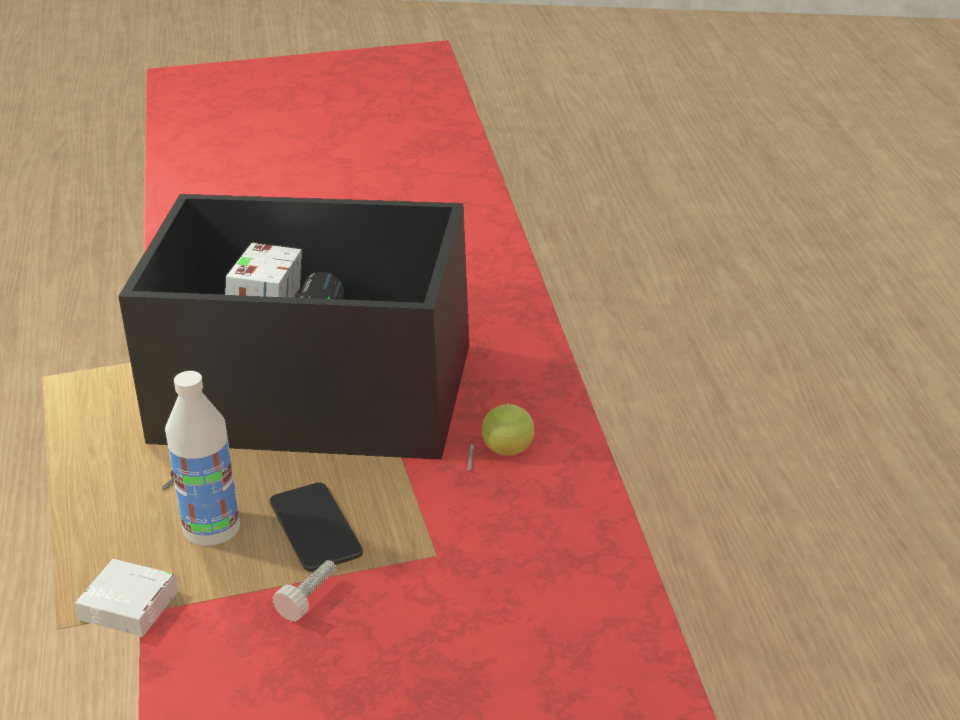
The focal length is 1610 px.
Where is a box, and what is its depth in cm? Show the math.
Location: (127, 597)
Endpoints: (88, 587), (165, 607)
Apparent span = √((165 - 88)² + (607 - 587)²) = 80 px
Physical span ≈ 8.8 cm
Depth = focal length · physical span / apparent span = 1610 · 8.8 / 80 = 177.1 cm
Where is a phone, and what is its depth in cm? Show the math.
Location: (315, 526)
Endpoints: (289, 540), (341, 513)
Apparent span = √((341 - 289)² + (540 - 513)²) = 59 px
Physical span ≈ 7.1 cm
Depth = focal length · physical span / apparent span = 1610 · 7.1 / 59 = 193.7 cm
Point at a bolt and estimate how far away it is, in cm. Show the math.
Location: (296, 598)
Endpoints: (279, 612), (334, 564)
Apparent span = √((334 - 279)² + (612 - 564)²) = 73 px
Physical span ≈ 8.4 cm
Depth = focal length · physical span / apparent span = 1610 · 8.4 / 73 = 185.3 cm
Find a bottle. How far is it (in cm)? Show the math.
Location: (201, 465)
Endpoints: (171, 462), (229, 453)
Apparent span = √((229 - 171)² + (462 - 453)²) = 59 px
Physical span ≈ 6.5 cm
Depth = focal length · physical span / apparent span = 1610 · 6.5 / 59 = 177.4 cm
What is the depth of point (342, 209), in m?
2.093
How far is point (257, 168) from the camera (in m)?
2.667
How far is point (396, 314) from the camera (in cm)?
187.6
